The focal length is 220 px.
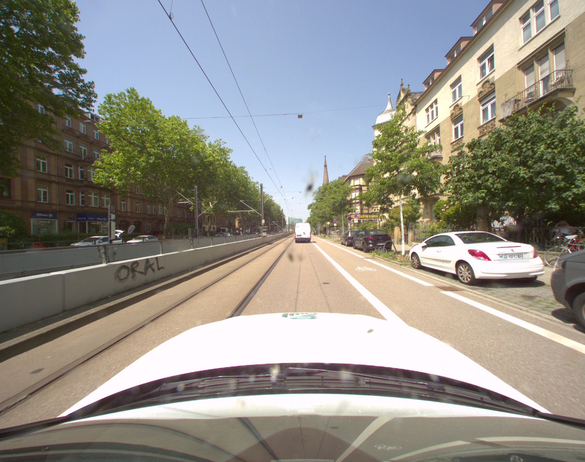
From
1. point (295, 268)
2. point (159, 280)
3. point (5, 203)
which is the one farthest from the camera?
point (5, 203)

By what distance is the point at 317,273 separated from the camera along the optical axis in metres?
7.98

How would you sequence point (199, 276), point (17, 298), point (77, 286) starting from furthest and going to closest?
point (199, 276) → point (77, 286) → point (17, 298)

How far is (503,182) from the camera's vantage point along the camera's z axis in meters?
8.37

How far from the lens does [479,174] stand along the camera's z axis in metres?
9.49

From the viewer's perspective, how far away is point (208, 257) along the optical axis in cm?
1015

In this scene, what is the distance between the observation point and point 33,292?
3482 mm

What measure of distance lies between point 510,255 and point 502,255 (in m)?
0.18

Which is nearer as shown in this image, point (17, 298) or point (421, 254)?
point (17, 298)

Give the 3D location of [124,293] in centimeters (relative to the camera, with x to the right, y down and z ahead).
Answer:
(-412, 150, 522)

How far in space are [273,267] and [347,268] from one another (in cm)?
306

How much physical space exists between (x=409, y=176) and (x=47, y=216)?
41.0m

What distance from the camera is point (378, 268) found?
29.1ft

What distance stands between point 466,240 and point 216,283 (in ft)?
24.0

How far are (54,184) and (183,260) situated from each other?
35.4 metres

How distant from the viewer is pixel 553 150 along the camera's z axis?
720cm

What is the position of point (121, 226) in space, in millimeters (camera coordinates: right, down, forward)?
(-32169, -599, 40148)

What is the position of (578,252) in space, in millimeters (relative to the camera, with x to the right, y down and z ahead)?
(4108, 321, 3186)

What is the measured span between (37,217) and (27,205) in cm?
170

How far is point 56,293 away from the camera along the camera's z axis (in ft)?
12.5

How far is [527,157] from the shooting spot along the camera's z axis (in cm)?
768

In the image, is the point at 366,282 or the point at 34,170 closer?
the point at 366,282

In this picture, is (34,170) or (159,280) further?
(34,170)
